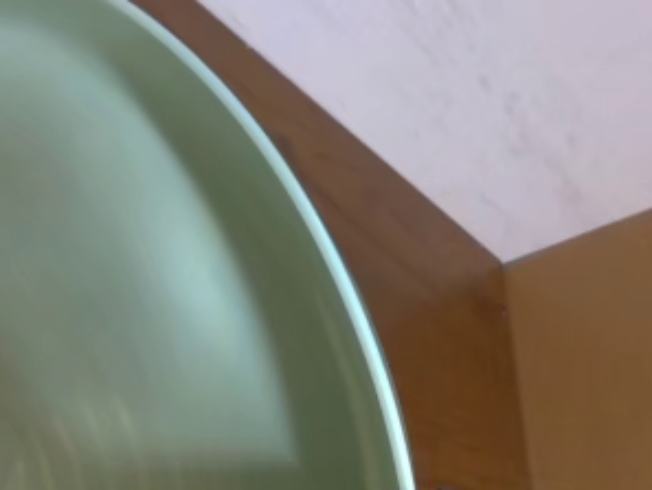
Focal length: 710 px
how far away is the surface at x=470, y=157 from the plain white wall at x=547, y=31
Use millimetres.

Roughly 161 millimetres in a straight line.

how far away is the surface at x=617, y=258 from the surface at x=516, y=310
Use millimetres.

Roughly 132 millimetres in a straight line.

how far away is the surface at x=185, y=383 from the surface at x=479, y=275
Use millimetres.

Roughly 713 millimetres in a straight line.

